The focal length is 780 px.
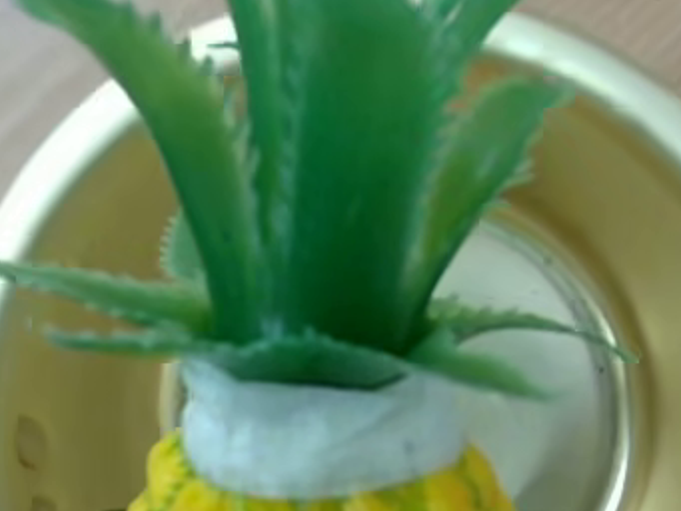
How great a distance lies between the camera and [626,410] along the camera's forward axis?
18.6 cm

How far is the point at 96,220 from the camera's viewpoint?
0.16 metres

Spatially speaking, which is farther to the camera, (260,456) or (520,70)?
(520,70)

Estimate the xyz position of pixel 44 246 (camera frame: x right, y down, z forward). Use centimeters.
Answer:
(-5.5, -0.1, 15.2)

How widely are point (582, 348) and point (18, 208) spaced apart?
132 millimetres

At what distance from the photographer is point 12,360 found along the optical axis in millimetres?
152

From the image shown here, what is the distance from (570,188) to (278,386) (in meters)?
0.10

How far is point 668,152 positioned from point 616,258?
45 millimetres

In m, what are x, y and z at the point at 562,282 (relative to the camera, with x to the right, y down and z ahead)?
(0.057, 0.007, 0.197)

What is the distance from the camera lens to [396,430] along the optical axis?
90mm

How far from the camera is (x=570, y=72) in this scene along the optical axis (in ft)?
0.46

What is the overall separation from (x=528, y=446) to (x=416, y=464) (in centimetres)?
11.1

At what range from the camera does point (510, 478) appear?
0.630 feet

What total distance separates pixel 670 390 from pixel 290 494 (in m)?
0.11

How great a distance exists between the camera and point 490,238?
203 millimetres

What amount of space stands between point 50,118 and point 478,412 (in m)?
0.14

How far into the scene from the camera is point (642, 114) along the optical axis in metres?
0.14

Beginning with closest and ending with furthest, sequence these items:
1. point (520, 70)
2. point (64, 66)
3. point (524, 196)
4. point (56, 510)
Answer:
point (520, 70)
point (56, 510)
point (524, 196)
point (64, 66)

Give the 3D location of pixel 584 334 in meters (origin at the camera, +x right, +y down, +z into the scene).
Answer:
(0.062, 0.020, 0.192)

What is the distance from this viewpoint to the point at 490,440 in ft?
0.64

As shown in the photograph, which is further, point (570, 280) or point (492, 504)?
point (570, 280)

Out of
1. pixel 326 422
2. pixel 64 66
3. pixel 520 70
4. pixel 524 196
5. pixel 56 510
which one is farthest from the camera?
pixel 64 66

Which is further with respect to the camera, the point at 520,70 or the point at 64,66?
the point at 64,66
